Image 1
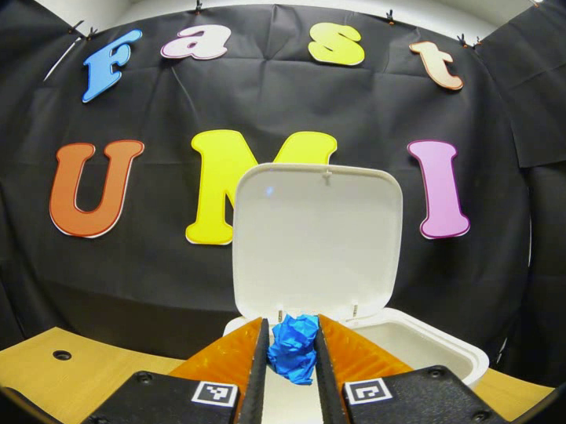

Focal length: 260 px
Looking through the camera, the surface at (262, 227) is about 248 millimetres away.
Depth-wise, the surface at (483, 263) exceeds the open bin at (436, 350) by 355 millimetres.
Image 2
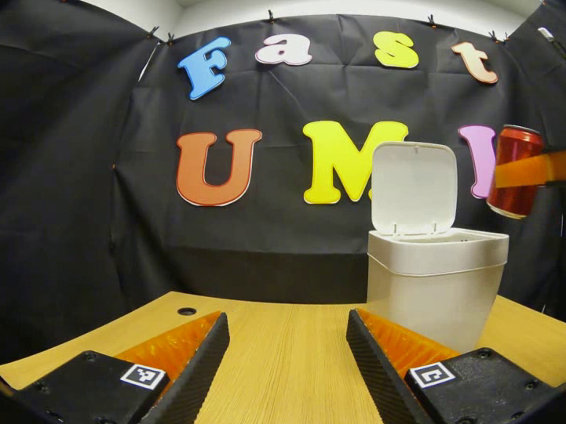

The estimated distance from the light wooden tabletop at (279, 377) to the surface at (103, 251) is 718 millimetres.
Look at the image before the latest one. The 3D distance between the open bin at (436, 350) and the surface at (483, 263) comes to 546 millimetres.
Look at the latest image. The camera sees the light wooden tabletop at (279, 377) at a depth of 321 millimetres.
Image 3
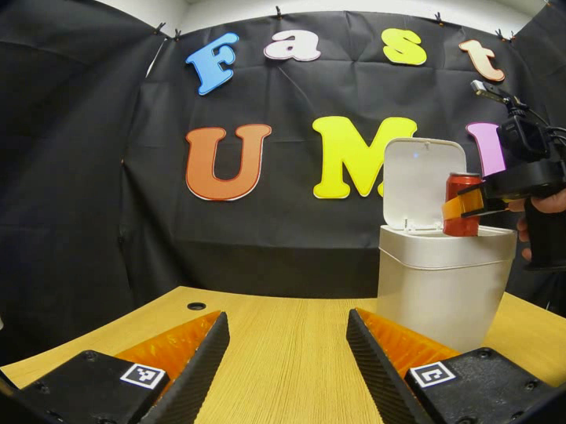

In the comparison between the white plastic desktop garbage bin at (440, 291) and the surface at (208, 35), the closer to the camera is the white plastic desktop garbage bin at (440, 291).
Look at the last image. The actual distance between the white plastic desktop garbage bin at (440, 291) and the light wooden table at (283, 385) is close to 273 millimetres.
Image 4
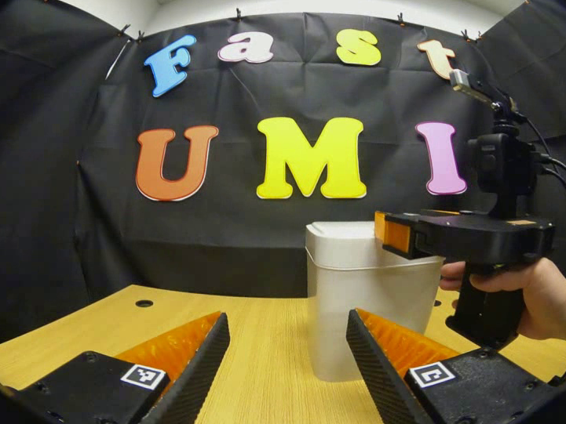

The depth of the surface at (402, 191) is 749 millimetres.
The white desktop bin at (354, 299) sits 277 millimetres from the camera.
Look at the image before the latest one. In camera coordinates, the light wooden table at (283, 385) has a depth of 293 millimetres.
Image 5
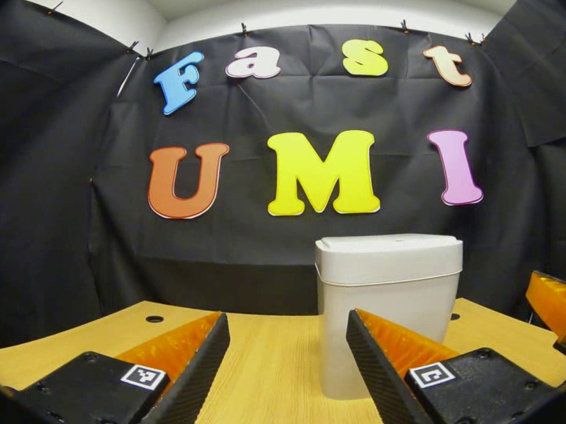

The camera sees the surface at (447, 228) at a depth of 683 millimetres.
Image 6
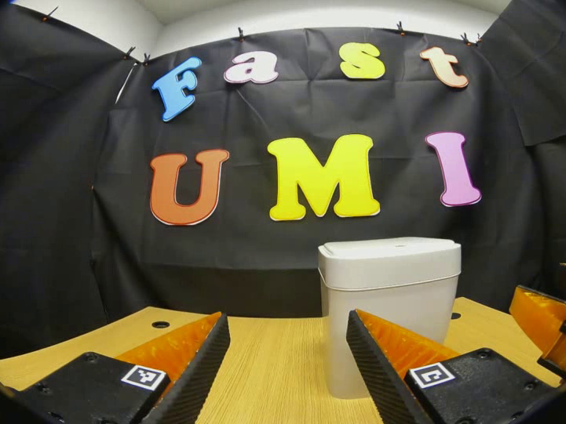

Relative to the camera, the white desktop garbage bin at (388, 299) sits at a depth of 250 millimetres.
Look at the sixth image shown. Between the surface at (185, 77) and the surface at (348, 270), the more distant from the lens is the surface at (185, 77).
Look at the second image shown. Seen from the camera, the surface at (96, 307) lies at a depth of 613 millimetres.
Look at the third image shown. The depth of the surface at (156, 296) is 772 millimetres.
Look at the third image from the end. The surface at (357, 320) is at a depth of 132 millimetres.
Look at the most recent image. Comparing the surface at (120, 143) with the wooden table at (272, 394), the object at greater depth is the surface at (120, 143).
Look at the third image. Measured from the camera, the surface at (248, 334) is 453 millimetres away.
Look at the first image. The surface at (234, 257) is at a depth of 249 millimetres.
